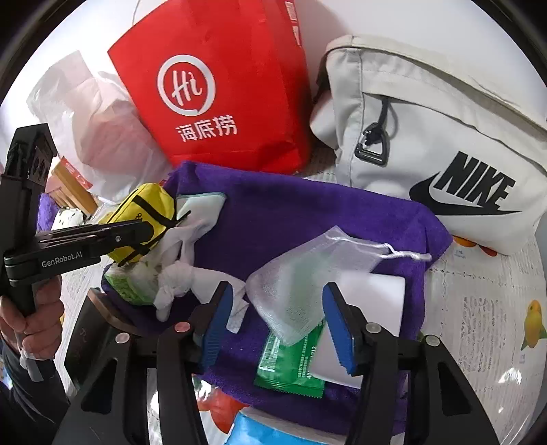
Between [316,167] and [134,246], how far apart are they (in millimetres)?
249

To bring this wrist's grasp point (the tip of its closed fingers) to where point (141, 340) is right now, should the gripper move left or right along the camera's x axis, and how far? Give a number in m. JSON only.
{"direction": "left", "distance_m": 0.059}

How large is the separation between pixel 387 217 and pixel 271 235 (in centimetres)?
12.2

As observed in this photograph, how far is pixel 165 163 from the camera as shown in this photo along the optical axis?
327mm

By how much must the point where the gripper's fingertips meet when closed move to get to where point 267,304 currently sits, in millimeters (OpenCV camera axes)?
(-10, 22, 36)

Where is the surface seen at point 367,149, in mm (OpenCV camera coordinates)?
(83, -78, 173)

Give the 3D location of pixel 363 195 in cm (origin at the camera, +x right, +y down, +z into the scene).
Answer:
(8.5, -3.7, 19.6)

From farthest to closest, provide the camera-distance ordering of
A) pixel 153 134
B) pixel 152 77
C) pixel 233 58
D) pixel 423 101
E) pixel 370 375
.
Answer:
1. pixel 153 134
2. pixel 152 77
3. pixel 233 58
4. pixel 423 101
5. pixel 370 375

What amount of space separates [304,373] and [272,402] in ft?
0.107

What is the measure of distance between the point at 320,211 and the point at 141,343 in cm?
20.2

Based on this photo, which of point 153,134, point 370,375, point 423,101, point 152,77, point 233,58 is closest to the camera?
point 370,375

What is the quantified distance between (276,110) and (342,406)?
0.276 meters

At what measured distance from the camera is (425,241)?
0.153 meters

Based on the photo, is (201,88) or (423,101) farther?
(201,88)

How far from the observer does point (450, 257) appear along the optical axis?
6.68 inches

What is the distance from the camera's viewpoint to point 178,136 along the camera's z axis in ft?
0.834

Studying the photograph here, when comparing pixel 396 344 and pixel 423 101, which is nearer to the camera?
pixel 396 344

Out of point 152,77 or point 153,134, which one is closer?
point 152,77

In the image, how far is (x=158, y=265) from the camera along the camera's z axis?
175mm

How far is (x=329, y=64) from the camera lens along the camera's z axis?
5.91 inches

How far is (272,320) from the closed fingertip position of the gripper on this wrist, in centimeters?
3.6

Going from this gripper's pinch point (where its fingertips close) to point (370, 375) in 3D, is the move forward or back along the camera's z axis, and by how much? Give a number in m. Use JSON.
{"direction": "back", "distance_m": 0.078}

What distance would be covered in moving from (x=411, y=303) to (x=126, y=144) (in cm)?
42.8

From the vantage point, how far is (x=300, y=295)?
0.165 metres

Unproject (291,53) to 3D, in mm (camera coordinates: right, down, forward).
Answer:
(15, -196, 169)

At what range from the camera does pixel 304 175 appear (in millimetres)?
280

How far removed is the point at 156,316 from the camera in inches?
7.21
